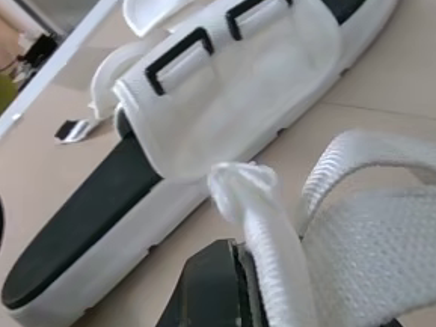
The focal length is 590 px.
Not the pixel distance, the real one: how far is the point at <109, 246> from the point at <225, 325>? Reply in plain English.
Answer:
A straight line from the point at <109, 246> to the point at <225, 325> would be 22.7 cm long.
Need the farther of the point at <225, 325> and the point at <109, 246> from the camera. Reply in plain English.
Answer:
In this photo, of the point at <225, 325> and the point at <109, 246>, the more distant one is the point at <109, 246>.
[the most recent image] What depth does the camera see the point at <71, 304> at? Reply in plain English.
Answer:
The camera sees the point at <71, 304> at a depth of 28.5 cm.
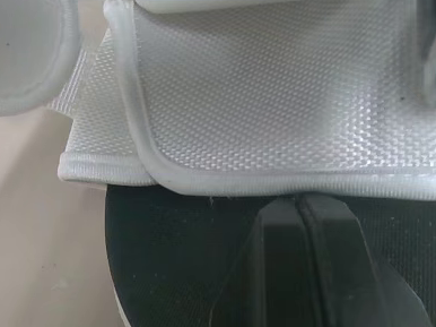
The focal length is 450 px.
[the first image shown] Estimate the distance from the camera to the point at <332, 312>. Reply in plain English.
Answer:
The point at <332, 312> sits 6.3 cm from the camera.
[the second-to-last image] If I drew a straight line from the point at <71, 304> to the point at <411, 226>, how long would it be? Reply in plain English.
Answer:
Going straight from the point at <71, 304> to the point at <411, 226> covers 24.5 cm.
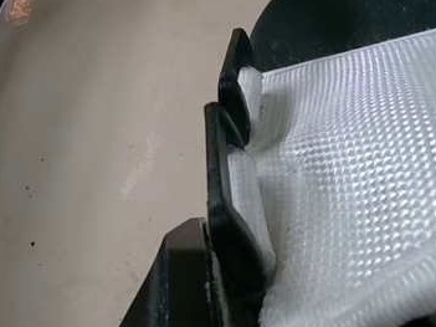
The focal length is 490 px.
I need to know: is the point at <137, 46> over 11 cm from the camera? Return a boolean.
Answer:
true
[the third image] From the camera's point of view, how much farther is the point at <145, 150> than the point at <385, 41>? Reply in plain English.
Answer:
Seen from the camera, the point at <145, 150> lies further off than the point at <385, 41> by about 7.4 cm.
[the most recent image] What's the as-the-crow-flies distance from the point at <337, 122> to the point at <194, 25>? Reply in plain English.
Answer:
Taking depth into account, the point at <337, 122> and the point at <194, 25> are 15.9 cm apart.
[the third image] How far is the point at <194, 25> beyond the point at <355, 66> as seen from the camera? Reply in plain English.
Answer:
The distance from the camera to the point at <194, 25> minus the distance to the point at <355, 66> comes out to 12.7 cm.
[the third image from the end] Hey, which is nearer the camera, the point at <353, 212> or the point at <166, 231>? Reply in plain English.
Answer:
Checking the point at <353, 212> against the point at <166, 231>, the one with less depth is the point at <353, 212>.
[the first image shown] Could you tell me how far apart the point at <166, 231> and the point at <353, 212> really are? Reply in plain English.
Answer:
Measured in 3D, the distance from the point at <166, 231> to the point at <353, 212> is 22.0 cm.
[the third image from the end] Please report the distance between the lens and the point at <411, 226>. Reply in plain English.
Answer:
Relative to the camera, the point at <411, 226> sits at a depth of 6.7 cm.
